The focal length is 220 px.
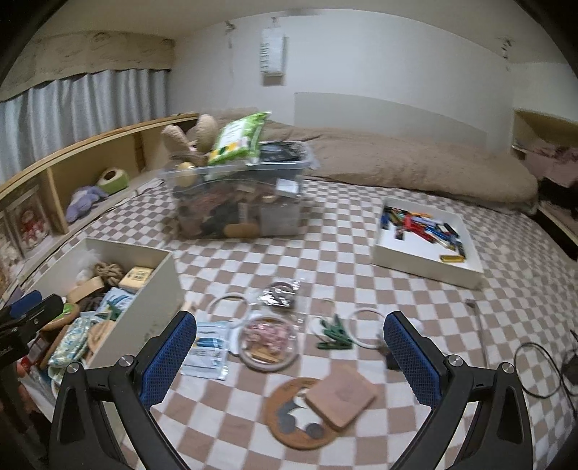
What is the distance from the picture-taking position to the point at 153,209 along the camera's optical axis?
67.6 centimetres

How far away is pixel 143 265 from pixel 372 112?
1201 millimetres

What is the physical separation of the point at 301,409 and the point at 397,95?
1.325 metres

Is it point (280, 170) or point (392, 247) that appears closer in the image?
point (280, 170)

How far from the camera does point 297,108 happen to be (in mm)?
1044

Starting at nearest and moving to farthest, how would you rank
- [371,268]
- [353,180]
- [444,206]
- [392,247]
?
1. [371,268]
2. [392,247]
3. [444,206]
4. [353,180]

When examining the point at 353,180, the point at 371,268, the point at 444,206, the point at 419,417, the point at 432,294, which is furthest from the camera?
the point at 353,180

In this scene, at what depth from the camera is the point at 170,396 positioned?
0.213m

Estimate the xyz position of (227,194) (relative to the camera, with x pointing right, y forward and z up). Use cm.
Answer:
(-14.7, 49.2, 12.6)

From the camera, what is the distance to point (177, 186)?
480 mm

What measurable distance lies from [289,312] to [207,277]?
0.616 ft

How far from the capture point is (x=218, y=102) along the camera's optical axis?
1.093 meters

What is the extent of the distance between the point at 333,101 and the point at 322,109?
7.2 centimetres

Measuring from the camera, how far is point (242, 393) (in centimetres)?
23.4

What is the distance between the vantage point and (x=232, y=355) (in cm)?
28.4

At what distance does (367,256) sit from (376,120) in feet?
2.948

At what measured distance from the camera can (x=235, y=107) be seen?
109.5cm

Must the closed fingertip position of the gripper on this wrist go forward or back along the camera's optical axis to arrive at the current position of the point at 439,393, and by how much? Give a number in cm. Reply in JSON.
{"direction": "back", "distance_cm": 7.7}

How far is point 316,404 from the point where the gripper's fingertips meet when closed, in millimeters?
159

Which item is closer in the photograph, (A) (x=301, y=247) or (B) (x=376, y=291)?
(B) (x=376, y=291)

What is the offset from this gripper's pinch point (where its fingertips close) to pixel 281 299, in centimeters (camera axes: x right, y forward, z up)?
(-1.6, 21.9, -4.4)

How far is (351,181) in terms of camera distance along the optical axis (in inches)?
34.64

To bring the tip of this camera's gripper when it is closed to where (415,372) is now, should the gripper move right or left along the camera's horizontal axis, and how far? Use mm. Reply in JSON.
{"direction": "right", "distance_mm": 50}

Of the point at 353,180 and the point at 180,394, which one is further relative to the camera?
the point at 353,180

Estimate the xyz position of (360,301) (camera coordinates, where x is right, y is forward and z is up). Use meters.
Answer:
(0.122, 0.372, -0.093)

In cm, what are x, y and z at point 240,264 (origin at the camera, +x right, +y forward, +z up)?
(-10.8, 46.2, -3.4)

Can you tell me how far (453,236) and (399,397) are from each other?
0.511 meters
